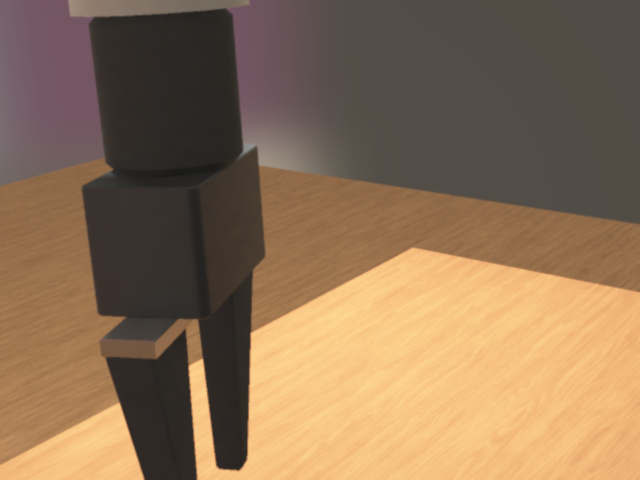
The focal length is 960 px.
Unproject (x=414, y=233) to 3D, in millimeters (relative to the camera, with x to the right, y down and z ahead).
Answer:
(445, -31, 4510)

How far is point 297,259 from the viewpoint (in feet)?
13.878

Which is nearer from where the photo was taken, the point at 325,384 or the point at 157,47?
the point at 157,47

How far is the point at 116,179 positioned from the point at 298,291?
357.3 cm

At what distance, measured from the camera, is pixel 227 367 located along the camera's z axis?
0.363 meters

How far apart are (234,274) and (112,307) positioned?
0.138 feet

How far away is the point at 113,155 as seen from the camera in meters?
0.302

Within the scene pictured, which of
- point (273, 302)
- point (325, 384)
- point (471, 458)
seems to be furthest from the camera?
point (273, 302)

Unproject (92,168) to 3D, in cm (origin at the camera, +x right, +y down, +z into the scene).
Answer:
(-142.1, -44.7, 598.2)

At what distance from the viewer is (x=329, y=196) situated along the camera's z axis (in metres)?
5.168

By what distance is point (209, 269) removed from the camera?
0.969 ft

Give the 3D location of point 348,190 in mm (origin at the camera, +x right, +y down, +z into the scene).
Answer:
(157, -272, 5266)

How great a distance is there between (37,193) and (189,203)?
5.421 m

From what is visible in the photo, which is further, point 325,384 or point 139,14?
point 325,384

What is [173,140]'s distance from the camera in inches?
11.55

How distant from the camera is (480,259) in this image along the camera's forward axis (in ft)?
13.573

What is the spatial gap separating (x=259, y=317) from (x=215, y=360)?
3280 millimetres

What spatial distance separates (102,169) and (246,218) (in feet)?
18.986

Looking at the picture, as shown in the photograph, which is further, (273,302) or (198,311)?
(273,302)

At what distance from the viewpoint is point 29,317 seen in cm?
371.8

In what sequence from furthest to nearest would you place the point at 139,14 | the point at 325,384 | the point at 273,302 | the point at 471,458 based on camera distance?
the point at 273,302, the point at 325,384, the point at 471,458, the point at 139,14

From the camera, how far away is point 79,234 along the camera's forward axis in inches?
185.11

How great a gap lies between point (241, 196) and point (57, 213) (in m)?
4.933
